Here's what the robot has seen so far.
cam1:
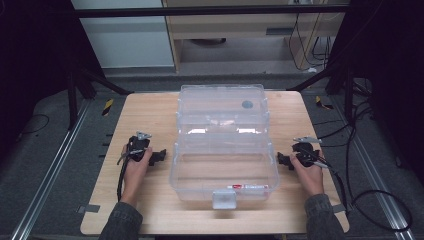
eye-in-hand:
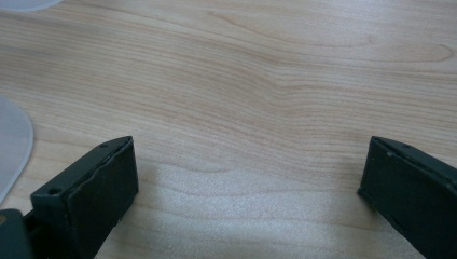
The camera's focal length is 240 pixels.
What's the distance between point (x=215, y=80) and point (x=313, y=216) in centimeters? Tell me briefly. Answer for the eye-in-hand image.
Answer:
Somewhere around 7.7 centimeters.
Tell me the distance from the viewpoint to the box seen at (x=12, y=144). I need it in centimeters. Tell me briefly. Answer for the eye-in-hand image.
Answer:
I'd estimate 10.3 centimeters.
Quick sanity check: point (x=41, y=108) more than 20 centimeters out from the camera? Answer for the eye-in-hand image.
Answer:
No
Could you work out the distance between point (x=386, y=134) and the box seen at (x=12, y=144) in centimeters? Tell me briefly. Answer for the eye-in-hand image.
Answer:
16.8 centimeters or so.
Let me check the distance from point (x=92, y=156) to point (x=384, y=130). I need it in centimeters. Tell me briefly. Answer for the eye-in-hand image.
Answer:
~11.9 centimeters
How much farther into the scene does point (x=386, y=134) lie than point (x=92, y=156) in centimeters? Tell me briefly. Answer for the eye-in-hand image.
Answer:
3.8 centimeters behind.
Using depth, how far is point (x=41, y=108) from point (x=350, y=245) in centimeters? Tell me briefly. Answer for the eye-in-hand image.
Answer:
Around 14.9 centimeters.
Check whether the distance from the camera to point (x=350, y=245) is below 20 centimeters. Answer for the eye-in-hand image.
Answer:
Yes
